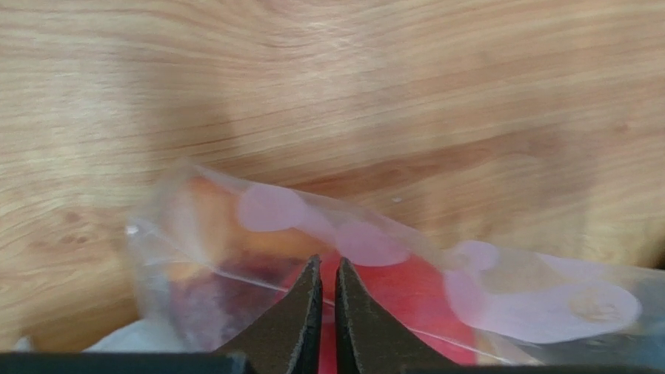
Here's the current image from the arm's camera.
Q1. How far is the spot at pixel column 586, row 5 to the spot at pixel column 546, row 184?
A. 91 millimeters
B. 130 millimeters
C. 64 millimeters
A1. A.

Q2. How far is the spot at pixel column 658, row 32 to the spot at pixel column 112, row 292?
A. 1396 millimeters
B. 292 millimeters
C. 639 millimeters
A2. B.

Q3. How far is the spot at pixel column 16, row 9 to the spot at pixel column 641, row 185?
A. 321 millimeters
B. 158 millimeters
A3. A.

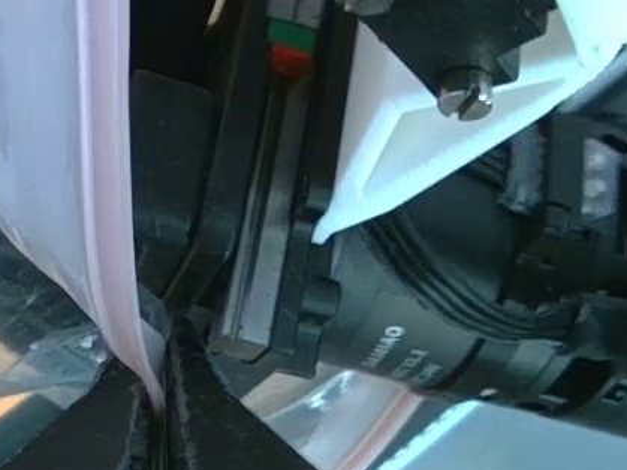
Q4. How far is the spot at pixel column 129, row 331 to the spot at pixel column 620, row 376?
A. 308 millimeters
B. 545 millimeters
C. 174 millimeters
D. 98 millimeters
A4. D.

Q5. How far is the spot at pixel column 518, row 196 to the spot at pixel column 385, row 238?
A. 41 millimeters
B. 25 millimeters
C. 69 millimeters
D. 116 millimeters
A5. B.

Q6. How far is the spot at pixel column 552, row 213 to the spot at pixel column 587, row 232?
A6. 8 millimeters.

